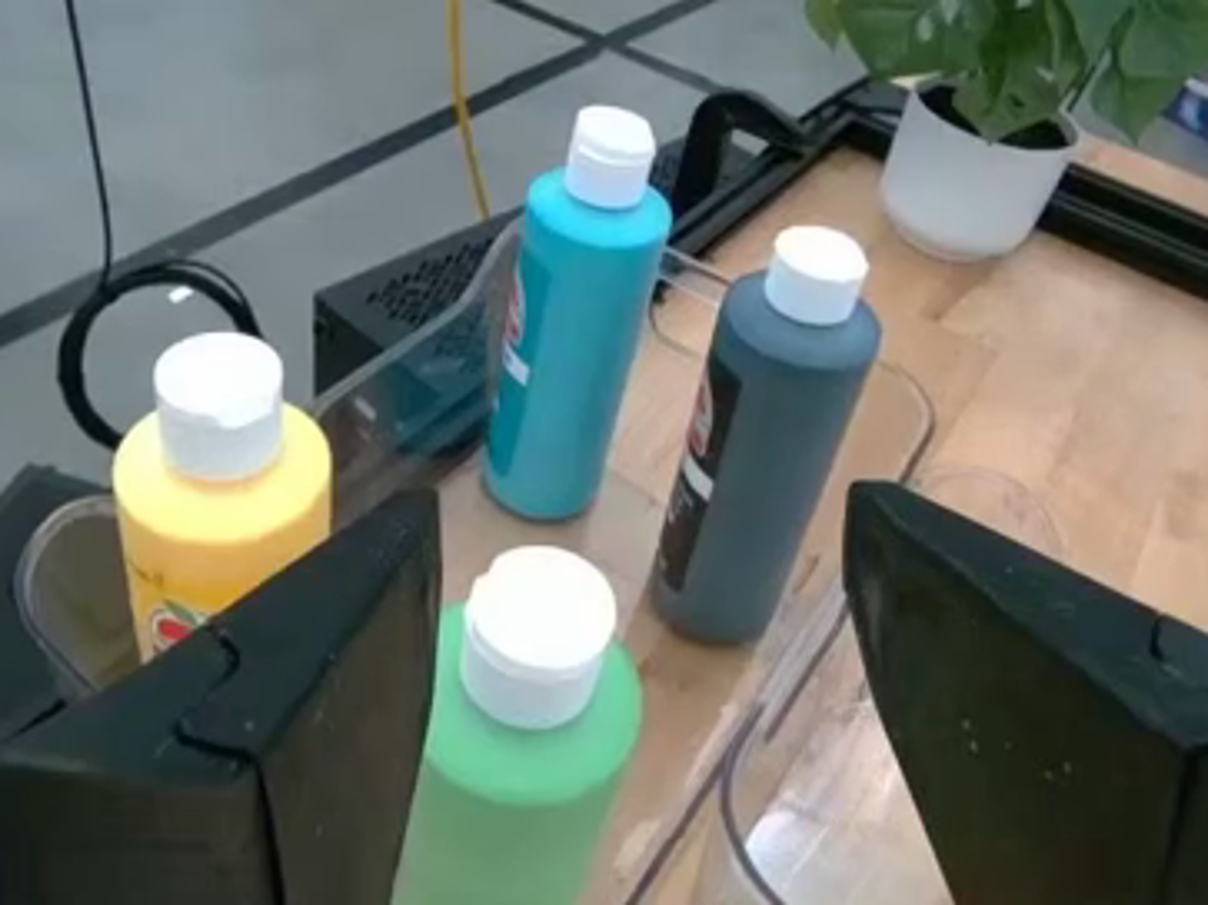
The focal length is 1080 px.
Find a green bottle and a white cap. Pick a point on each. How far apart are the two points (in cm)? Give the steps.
Green bottle: at (537, 713), depth ≈ 20.1 cm
White cap: at (544, 597), depth ≈ 20.0 cm
Difference in the image plane ≈ 2.2 cm
Depth difference = 20.1 − 20.0 = 0.1 cm
Straight-line distance = √(difference in the image plane² + depth difference²) = √(2.2² + 0.1²) = 2.2 cm
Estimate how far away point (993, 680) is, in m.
0.077
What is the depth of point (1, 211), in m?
1.970
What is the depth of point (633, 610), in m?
0.414
